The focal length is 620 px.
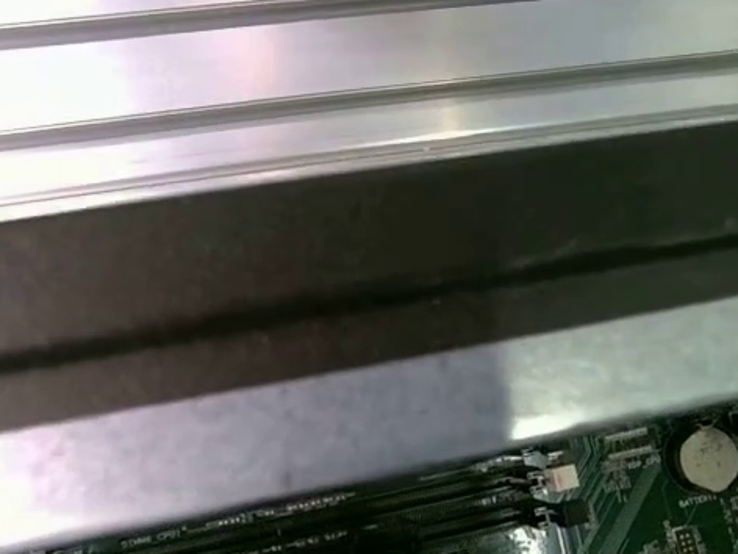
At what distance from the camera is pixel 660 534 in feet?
0.62

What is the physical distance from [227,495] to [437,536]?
160 millimetres

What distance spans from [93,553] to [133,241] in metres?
0.16

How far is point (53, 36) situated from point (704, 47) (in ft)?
0.80

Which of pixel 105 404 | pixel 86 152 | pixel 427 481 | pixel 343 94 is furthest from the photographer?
pixel 343 94

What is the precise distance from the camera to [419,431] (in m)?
0.04

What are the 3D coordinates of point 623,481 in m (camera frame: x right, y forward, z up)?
(0.079, 0.192, -0.064)

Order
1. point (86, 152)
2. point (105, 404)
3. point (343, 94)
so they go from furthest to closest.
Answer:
1. point (343, 94)
2. point (86, 152)
3. point (105, 404)

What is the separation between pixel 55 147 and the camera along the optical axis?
8.10 inches

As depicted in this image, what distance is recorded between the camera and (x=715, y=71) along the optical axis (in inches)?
9.88

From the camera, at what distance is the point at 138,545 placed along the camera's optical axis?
0.17 meters

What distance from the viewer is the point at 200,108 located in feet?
0.71

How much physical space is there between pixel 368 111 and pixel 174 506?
207 millimetres

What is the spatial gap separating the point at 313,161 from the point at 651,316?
0.618ft

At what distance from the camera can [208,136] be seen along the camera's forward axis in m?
0.22

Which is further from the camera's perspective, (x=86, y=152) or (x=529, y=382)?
(x=86, y=152)

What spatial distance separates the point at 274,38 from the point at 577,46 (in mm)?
116

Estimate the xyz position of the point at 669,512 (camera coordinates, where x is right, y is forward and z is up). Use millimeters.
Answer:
(94, 192, -74)

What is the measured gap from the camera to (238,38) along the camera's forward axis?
22.7 centimetres

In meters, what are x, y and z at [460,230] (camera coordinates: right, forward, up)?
(0.006, 0.038, 0.003)

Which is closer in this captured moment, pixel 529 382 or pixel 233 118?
pixel 529 382

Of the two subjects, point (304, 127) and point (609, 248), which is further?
point (304, 127)

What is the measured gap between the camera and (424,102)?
23.1cm
